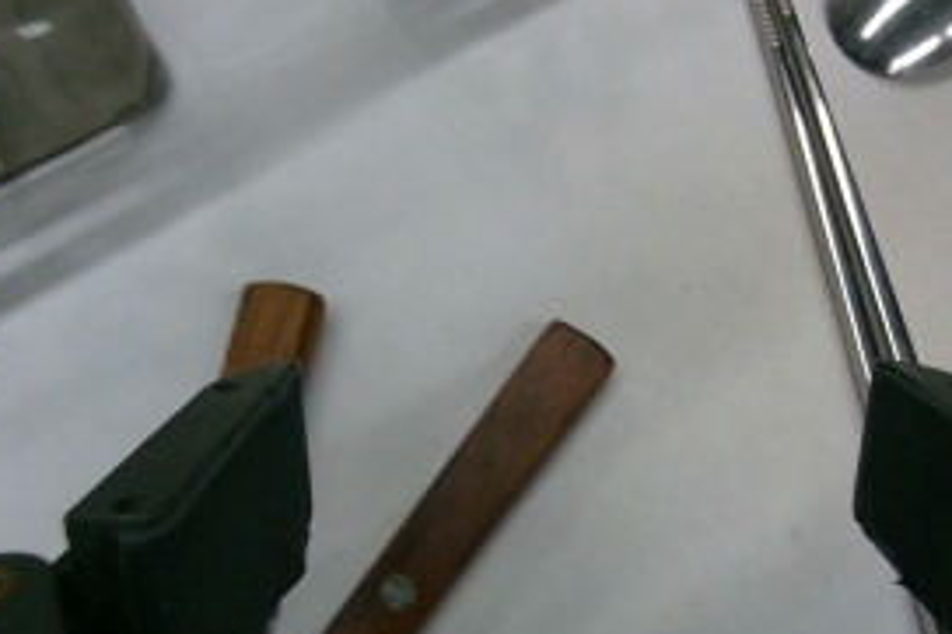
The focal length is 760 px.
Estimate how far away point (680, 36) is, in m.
0.184
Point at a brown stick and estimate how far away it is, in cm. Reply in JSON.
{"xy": [544, 397], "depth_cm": 14.9}
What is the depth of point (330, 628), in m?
0.136
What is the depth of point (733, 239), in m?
0.172
